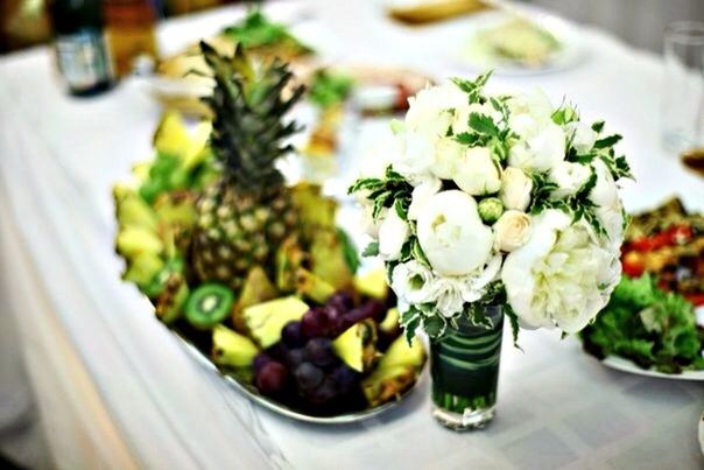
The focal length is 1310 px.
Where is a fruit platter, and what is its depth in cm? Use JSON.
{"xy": [260, 257], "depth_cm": 153.6}
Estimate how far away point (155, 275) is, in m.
1.57
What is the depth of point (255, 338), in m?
1.43
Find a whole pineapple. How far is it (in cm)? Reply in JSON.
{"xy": [245, 170], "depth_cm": 152.1}
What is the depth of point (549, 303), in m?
1.18
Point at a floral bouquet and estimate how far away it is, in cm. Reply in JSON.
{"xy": [497, 214], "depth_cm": 116.5}
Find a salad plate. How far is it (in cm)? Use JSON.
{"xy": [521, 43], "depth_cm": 217.1}
